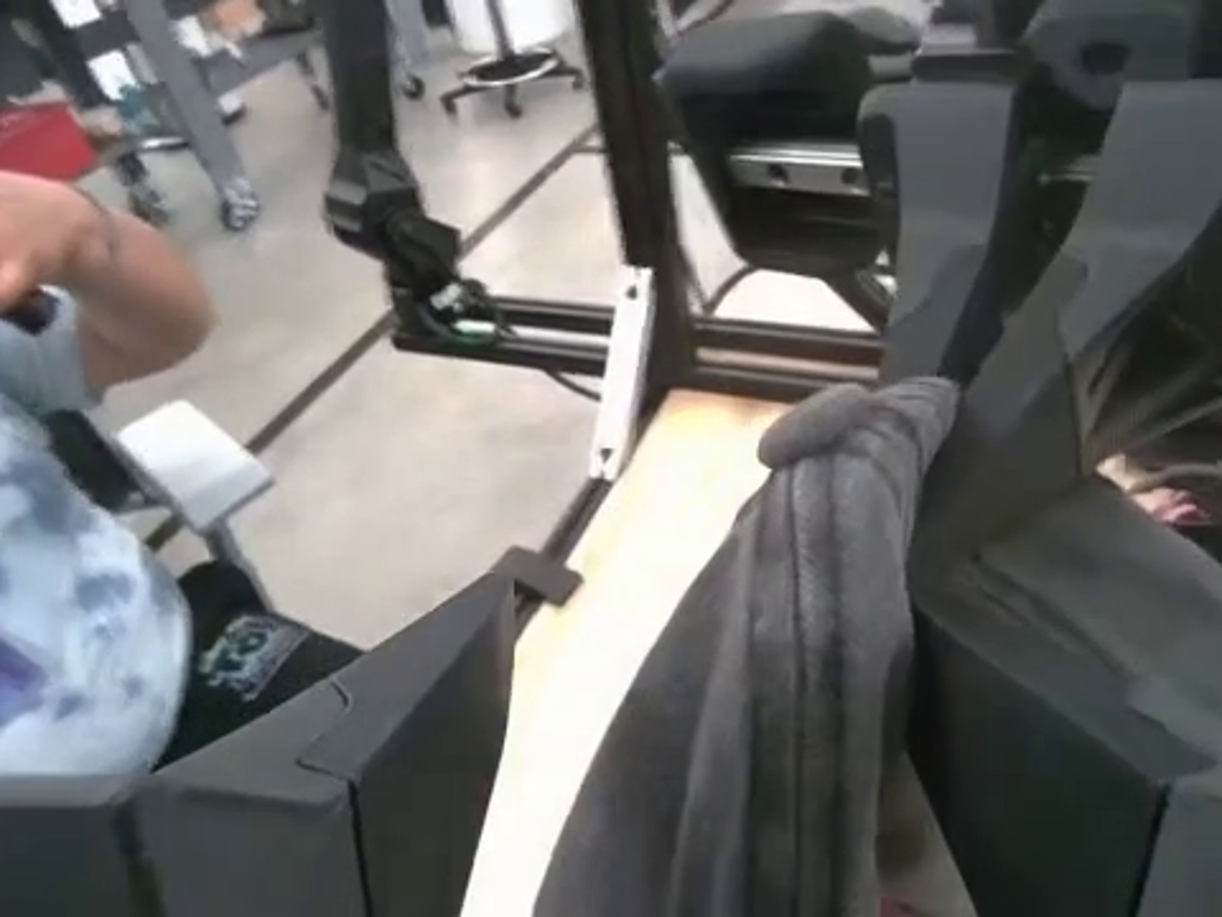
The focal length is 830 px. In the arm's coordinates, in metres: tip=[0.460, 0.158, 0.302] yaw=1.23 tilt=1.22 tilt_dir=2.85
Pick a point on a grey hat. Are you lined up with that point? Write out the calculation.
Grey hat: at (782, 640)
Where the gripper would land if lowered straight down: (698, 602)
Error right in the image ≈ 0.009 m
Error up in the image ≈ -0.014 m
Image right, in the arm's axes = (cos(yaw), sin(yaw)) = (cos(1.23), sin(1.23)) = (0.334, 0.942)
Image up, in the arm's axes = (-sin(yaw), cos(yaw)) = (-0.942, 0.334)
Move = error right × image right + error up × image up = 0.009 × (0.334, 0.942) + (-0.014) × (-0.942, 0.334) = (0.016, 0.004) m
New position = tip + move = (0.460, 0.158) + (0.016, 0.004) = (0.476, 0.162) m
Length of the move = √(0.016² + 0.004²) = 0.016 m
Lined up (within 0.02 m)? 0.016 < 0.02, so yes
